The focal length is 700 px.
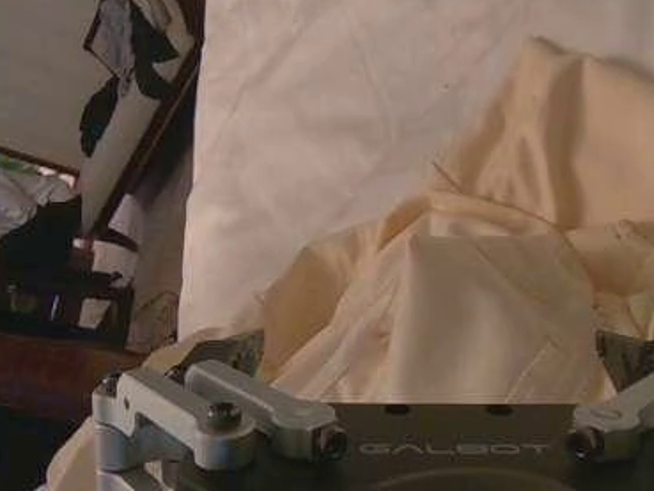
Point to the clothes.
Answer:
(548, 268)

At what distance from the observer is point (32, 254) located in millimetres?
3791

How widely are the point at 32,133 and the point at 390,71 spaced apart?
4359 mm

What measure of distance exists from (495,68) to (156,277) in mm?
3310

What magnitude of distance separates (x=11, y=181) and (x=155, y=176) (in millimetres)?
866

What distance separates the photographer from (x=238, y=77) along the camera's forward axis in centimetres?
89.9

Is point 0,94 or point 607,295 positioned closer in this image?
point 607,295

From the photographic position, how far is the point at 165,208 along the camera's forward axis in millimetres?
3866

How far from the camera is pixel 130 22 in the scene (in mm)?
3312

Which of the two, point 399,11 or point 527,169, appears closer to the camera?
point 527,169

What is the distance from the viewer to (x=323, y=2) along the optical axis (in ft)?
2.223

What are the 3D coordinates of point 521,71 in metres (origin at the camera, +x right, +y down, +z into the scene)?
(0.113, -0.100, 0.386)

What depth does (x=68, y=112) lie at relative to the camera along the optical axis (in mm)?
4337

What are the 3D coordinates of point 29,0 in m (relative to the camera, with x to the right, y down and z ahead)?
(-1.589, -1.317, 3.774)

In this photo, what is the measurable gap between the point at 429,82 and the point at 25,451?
315.0 centimetres

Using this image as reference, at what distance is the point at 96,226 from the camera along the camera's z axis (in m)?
4.008

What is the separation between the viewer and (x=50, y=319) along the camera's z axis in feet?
13.412

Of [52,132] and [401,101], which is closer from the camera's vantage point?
[401,101]
